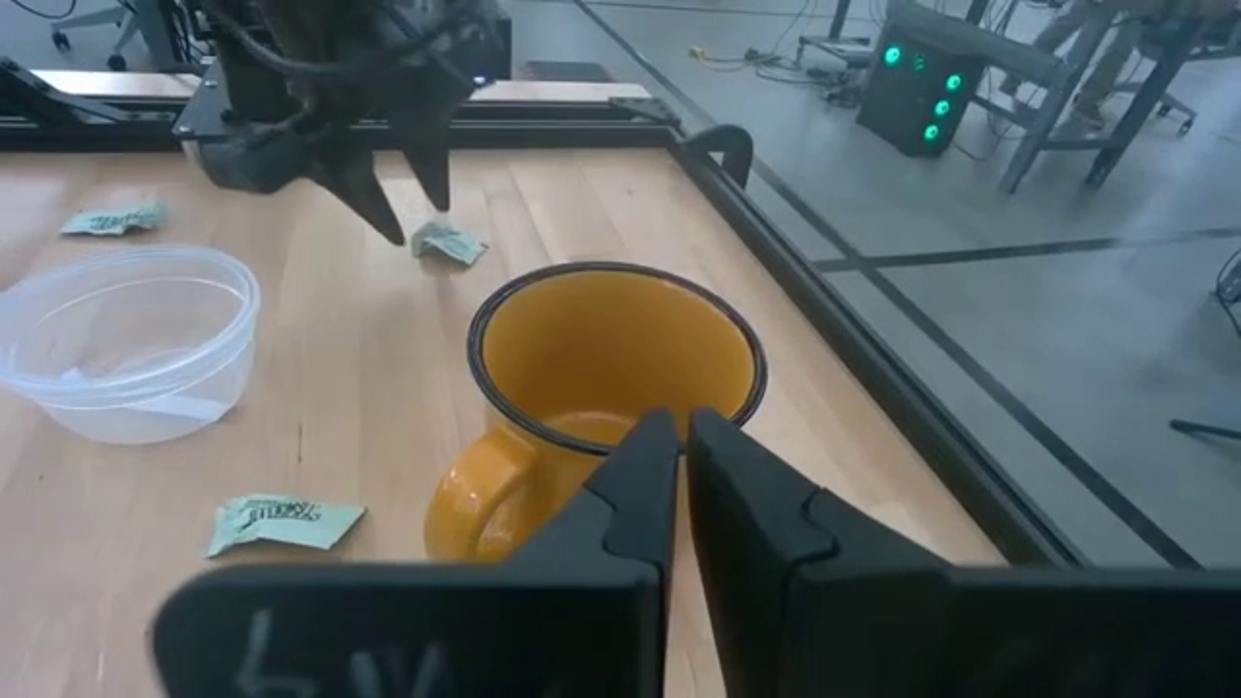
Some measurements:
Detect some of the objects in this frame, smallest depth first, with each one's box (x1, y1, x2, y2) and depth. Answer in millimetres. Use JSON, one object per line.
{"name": "green candy wrapper", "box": [206, 494, 365, 558], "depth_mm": 261}
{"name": "yellow enamel mug", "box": [423, 262, 766, 560], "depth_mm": 285}
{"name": "clear plastic container", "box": [0, 244, 260, 444], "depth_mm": 326}
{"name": "green candy wrapper", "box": [60, 202, 167, 237], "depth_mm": 435}
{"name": "black computer tower", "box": [857, 25, 985, 157], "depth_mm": 3182}

